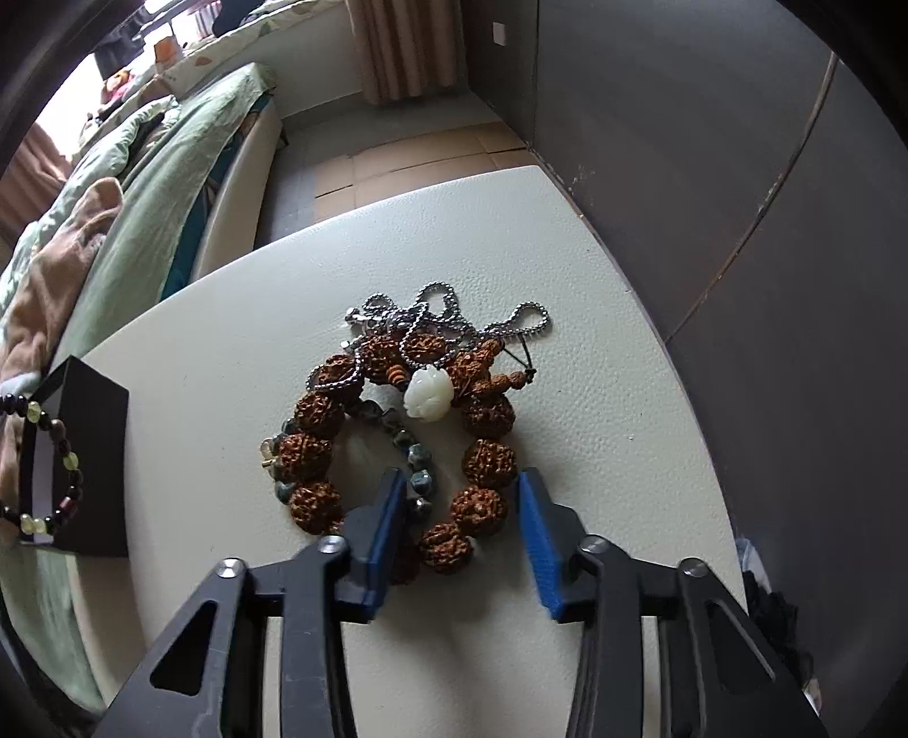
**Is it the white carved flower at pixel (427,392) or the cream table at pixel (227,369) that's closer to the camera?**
white carved flower

